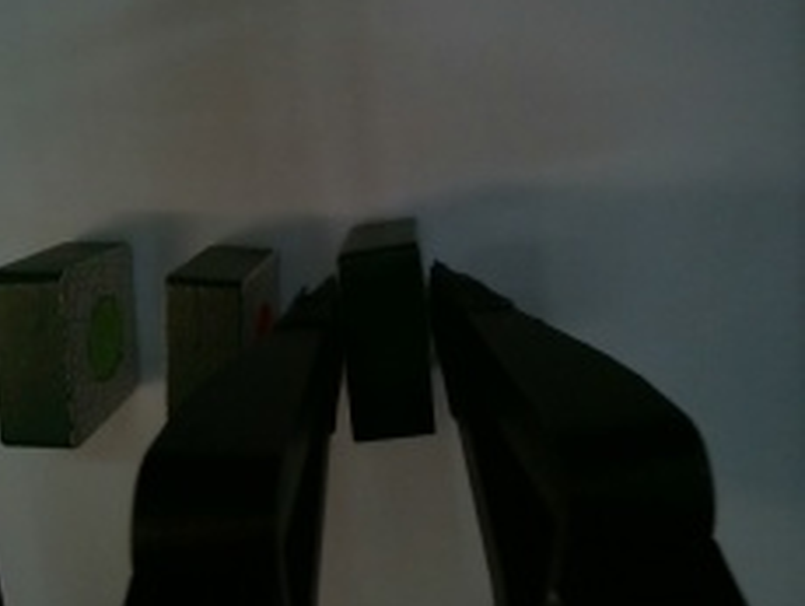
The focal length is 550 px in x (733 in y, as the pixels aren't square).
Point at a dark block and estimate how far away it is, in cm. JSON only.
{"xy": [379, 264], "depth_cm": 12.9}
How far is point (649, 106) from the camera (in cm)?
15.6
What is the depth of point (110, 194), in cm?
17.5
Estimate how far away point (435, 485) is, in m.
0.17
